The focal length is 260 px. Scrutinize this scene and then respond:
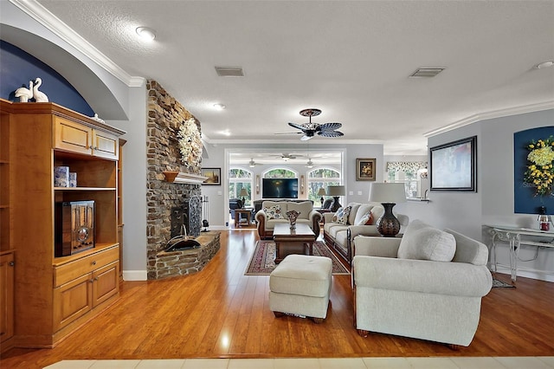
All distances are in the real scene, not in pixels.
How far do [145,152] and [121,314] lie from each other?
6.72ft

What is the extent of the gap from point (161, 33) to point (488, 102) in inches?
191

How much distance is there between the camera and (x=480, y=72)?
3188 mm

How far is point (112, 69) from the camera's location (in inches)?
126

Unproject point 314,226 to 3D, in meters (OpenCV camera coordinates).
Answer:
(0.92, 1.03, 6.34)

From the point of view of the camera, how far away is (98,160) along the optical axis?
2936mm

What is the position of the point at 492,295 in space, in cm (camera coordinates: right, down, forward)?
(273, 141, 328)

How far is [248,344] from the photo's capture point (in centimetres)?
217

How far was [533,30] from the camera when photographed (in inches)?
92.2

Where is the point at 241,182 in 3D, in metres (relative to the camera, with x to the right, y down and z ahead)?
(-1.80, -0.11, 13.34)

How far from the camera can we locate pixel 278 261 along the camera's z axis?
4.48 meters

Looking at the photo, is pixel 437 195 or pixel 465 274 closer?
pixel 465 274

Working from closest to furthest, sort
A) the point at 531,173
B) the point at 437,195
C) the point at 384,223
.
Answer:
the point at 384,223 < the point at 531,173 < the point at 437,195

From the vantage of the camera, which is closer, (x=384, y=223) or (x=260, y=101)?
(x=384, y=223)

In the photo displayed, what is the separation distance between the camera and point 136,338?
2.28 meters

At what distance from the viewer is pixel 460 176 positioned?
5.13m

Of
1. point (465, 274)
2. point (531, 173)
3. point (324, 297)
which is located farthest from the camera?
point (531, 173)

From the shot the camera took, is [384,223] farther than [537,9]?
Yes

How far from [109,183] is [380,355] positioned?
318 cm

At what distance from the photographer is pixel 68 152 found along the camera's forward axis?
2377 mm

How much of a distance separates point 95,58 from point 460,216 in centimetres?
634

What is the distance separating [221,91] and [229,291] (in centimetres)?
284

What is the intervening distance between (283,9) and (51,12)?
2.00 metres
